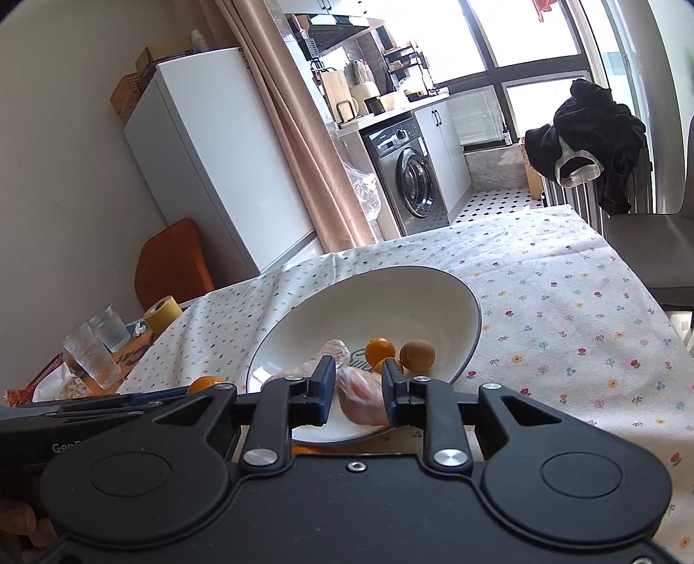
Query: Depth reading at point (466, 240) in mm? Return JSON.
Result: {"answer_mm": 408}
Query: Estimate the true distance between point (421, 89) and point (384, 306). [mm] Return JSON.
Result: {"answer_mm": 2515}
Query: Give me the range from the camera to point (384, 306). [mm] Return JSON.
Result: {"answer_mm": 322}
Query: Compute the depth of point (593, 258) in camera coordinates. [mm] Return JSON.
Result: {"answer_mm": 267}
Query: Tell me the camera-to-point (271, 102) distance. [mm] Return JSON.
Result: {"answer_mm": 1074}
